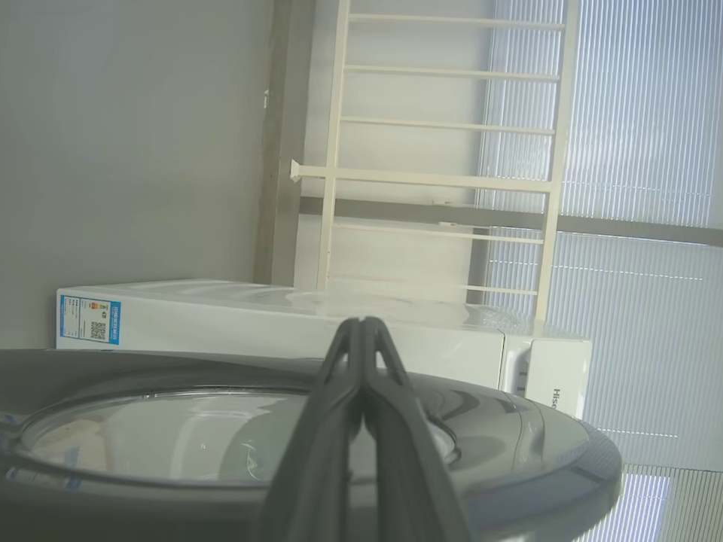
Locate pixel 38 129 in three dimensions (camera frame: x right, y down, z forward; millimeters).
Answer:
(-451, -197, 508)

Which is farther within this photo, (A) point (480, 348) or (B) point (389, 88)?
(B) point (389, 88)

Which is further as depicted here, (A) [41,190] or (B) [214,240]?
(B) [214,240]

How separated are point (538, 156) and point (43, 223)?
3.986 ft

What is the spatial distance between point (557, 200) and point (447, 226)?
13.16 inches

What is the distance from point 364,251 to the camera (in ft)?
4.126

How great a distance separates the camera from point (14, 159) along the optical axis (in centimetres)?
48.2

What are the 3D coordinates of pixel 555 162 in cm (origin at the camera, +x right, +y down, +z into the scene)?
(57.5, -32.0, 107.8)

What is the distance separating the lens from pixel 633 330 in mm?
1183

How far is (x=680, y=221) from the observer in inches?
44.64

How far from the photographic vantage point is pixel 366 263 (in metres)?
1.264

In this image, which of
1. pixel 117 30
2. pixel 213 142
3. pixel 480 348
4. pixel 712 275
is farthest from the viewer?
pixel 712 275

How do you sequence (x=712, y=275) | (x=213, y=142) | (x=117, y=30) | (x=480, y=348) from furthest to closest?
(x=712, y=275), (x=213, y=142), (x=117, y=30), (x=480, y=348)

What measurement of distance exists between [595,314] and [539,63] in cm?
82.0

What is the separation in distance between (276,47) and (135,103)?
1.951 ft

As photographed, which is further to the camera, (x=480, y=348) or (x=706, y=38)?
(x=706, y=38)

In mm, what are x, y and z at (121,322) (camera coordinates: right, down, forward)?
(-357, 77, 558)

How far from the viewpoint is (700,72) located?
3.566 ft

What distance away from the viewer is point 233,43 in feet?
3.075

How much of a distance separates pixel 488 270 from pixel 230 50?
97.7 centimetres

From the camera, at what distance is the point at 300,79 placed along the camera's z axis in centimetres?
118.7

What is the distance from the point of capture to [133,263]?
27.59 inches

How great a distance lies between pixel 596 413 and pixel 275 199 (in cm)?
125.0
